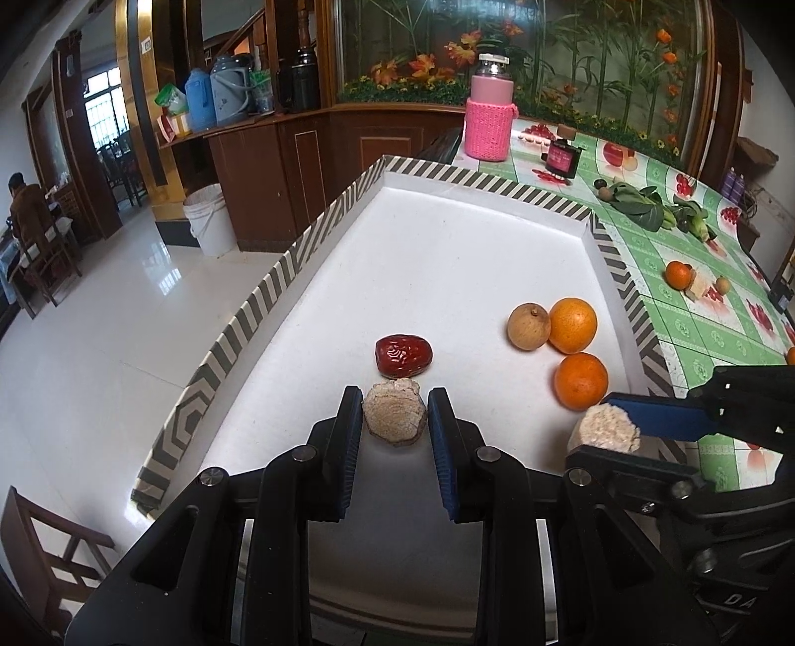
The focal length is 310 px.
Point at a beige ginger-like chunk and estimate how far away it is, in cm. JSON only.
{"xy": [395, 416], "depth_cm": 11.0}
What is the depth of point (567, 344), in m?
0.157
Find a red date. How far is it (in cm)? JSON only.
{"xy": [403, 356], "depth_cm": 14.3}
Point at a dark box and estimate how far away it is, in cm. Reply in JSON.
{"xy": [562, 158], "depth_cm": 40.0}
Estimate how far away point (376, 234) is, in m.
0.238
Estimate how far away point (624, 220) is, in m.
0.325
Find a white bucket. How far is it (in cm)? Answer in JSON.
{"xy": [209, 219], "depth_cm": 140.9}
